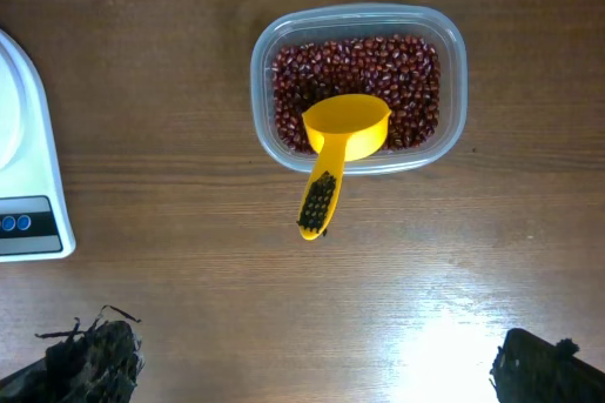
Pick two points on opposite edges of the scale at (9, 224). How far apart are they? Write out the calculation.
Actual span ≈ 19.9 cm
Edges: (11, 39), (11, 260)
Span in the image = 260 - 39 = 221 px
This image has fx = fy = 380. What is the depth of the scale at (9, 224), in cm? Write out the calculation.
Depth = focal length · actual span / span in the image = 380 · 19.9 / 221 = 34.2 cm
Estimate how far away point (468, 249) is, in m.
0.379
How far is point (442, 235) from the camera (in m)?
0.376
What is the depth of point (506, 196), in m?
0.371
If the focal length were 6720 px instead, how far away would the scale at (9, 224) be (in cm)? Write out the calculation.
Depth = focal length · actual span / span in the image = 6720 · 19.9 / 221 = 605.1 cm
